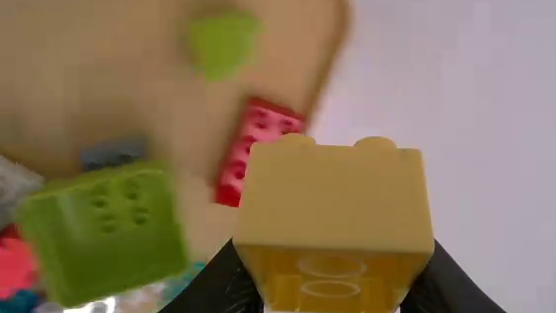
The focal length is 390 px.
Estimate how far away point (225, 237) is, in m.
0.257
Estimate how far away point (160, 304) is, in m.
0.253
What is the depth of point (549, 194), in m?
0.354
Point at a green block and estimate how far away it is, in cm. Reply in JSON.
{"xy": [220, 38], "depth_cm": 21.0}
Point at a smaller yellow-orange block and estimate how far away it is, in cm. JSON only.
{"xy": [334, 239], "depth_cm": 6.2}
